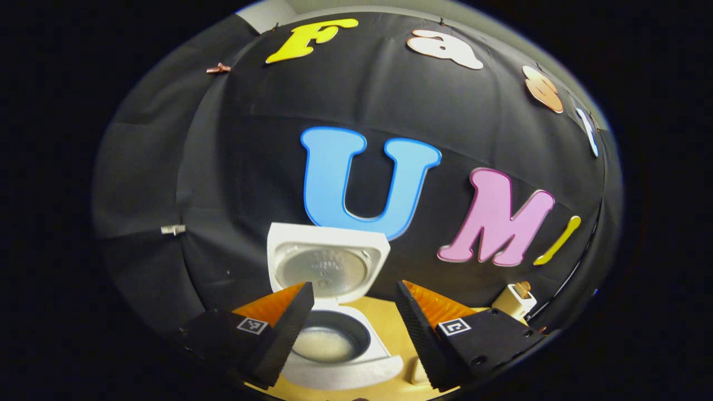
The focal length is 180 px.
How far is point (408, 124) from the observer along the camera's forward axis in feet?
1.147

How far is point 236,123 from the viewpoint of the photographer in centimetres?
41.2

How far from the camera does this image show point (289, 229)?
276mm

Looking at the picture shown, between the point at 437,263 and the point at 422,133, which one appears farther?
the point at 437,263

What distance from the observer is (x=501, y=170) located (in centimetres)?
32.6

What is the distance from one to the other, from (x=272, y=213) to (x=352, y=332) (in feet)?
1.448

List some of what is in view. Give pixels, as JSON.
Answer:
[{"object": "rice cooker", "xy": [335, 345]}]

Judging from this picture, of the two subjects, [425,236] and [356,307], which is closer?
[425,236]

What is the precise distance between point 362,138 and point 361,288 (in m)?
0.400

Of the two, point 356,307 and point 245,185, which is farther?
point 356,307

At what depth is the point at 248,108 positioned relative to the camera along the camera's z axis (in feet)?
1.287

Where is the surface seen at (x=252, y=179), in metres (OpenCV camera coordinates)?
(-0.310, -0.087, 0.464)

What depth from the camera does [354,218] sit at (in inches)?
17.64

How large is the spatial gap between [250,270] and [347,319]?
474mm

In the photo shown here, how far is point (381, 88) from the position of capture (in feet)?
1.091

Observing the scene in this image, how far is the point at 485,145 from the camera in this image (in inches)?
12.62

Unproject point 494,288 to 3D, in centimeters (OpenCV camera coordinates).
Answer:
(55.0, 37.8, 46.8)

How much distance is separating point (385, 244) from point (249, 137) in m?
0.493
